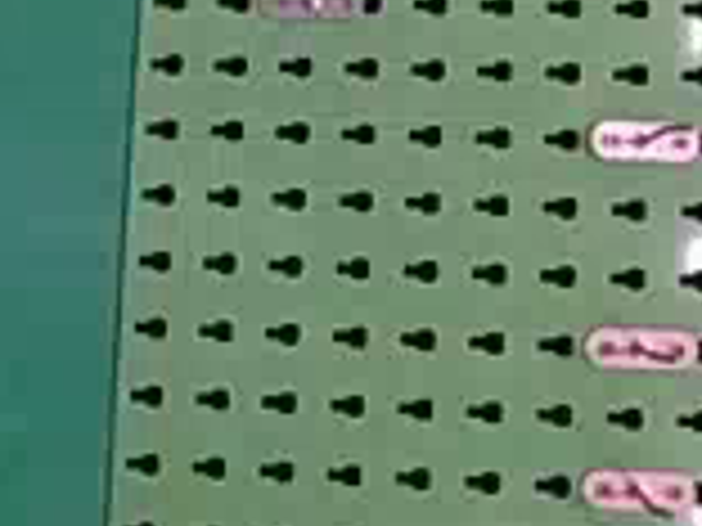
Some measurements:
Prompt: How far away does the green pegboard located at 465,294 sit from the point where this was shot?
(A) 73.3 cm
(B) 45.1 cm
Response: A

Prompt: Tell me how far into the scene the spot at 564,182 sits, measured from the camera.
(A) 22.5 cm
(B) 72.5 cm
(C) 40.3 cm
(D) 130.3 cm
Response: B

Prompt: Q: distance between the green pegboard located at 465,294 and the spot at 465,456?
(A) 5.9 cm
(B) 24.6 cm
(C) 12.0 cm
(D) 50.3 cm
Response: C

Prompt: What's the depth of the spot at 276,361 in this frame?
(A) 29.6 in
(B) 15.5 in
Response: A

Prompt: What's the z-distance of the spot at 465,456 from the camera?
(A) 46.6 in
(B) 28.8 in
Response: B

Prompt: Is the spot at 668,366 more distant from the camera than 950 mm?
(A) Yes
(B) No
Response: B

